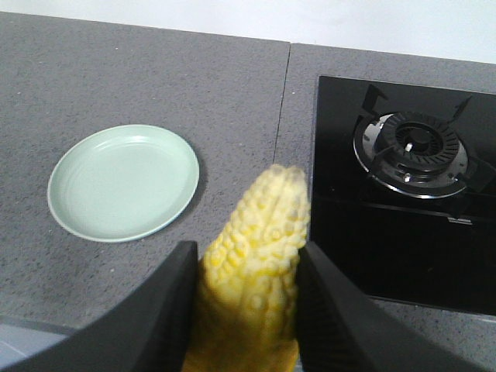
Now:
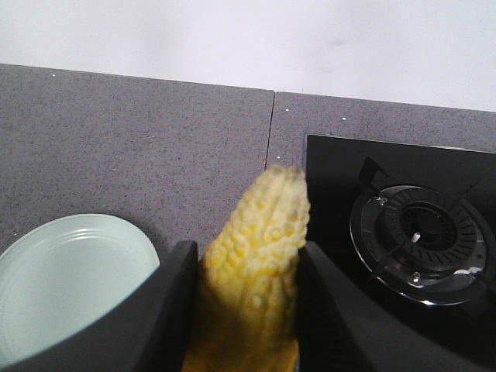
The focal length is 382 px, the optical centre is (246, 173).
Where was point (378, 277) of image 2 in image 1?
[375, 177]
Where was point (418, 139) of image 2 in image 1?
[415, 82]
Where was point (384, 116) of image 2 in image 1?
[387, 63]
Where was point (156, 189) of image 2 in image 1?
[190, 113]
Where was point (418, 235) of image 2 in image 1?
[410, 145]
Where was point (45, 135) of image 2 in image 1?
[94, 71]
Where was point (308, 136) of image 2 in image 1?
[320, 77]
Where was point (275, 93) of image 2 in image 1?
[291, 44]
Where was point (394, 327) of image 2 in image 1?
on the gripper
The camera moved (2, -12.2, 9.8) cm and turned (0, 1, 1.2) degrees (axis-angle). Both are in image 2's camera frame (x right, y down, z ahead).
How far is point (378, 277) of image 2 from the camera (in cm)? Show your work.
Same point in image 1: (375, 177)
Lens distortion: small
Corrected for the turn = (375, 177) rotated by (0, -1, -1.2) degrees = (368, 174)
Disparity in y = 174 - 277 = -103 px
Pixels from centre = 174 - 173 = 1 px
Depth = (focal length × move down - pixels from centre × move ahead) / disparity = (382 × (-12.2) - 1 × 9.8) / (-103) = (-4660.4 - 9.8) / (-103) = -4670.2 / (-103) = 45.3 cm
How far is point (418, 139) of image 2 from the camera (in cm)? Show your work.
Same point in image 1: (415, 82)
Lens distortion: small
Corrected for the turn = (415, 82) rotated by (0, -1, -1.2) degrees = (405, 79)
Disparity in y = 79 - 139 = -60 px
Pixels from centre = 79 - 173 = -94 px
Depth = (focal length × move down - pixels from centre × move ahead) / disparity = (382 × (-12.2) - (-94) × 9.8) / (-60) = (-4660.4 - (-921.2)) / (-60) = -3739.2 / (-60) = 62.3 cm
